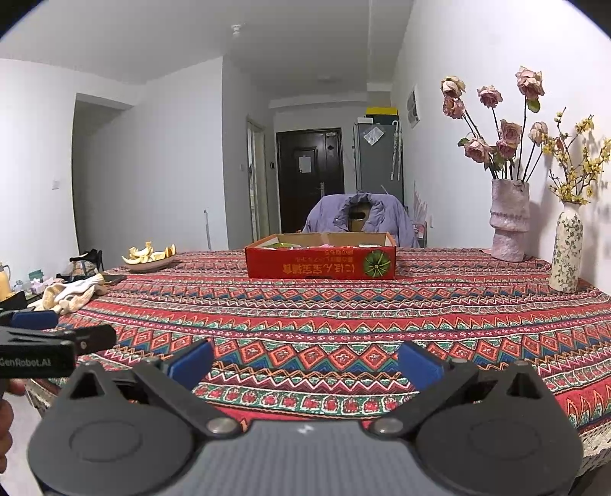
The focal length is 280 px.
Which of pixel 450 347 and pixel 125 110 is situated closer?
pixel 450 347

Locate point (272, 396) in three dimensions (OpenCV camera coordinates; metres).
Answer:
(-0.033, 0.112, 0.248)

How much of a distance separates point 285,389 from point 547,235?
845 millimetres

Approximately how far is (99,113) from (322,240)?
4.37 metres

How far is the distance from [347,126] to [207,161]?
2.79 metres

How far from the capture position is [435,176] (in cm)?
181.8

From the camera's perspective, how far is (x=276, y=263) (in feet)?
2.02

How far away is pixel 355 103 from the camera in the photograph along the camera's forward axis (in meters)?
4.25

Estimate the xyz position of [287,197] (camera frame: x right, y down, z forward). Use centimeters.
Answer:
(-35.3, -143.9, 505.8)

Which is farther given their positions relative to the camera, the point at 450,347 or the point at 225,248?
the point at 225,248

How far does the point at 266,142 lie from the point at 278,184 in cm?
87.3

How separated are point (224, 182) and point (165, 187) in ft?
2.62

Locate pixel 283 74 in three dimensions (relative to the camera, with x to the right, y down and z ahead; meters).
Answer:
(-0.342, -2.888, 3.316)

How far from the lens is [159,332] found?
0.38 meters

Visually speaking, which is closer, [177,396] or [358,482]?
[358,482]

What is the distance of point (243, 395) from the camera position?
0.817ft

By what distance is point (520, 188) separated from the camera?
0.60 metres

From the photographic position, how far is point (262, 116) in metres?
4.02

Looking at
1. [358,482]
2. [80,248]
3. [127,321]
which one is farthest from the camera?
[80,248]

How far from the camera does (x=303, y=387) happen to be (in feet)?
0.85

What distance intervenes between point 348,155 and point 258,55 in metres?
2.47

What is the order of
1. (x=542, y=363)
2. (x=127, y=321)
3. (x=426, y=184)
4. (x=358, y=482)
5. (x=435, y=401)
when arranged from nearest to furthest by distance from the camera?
(x=358, y=482) → (x=435, y=401) → (x=542, y=363) → (x=127, y=321) → (x=426, y=184)

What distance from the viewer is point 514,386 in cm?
6.8
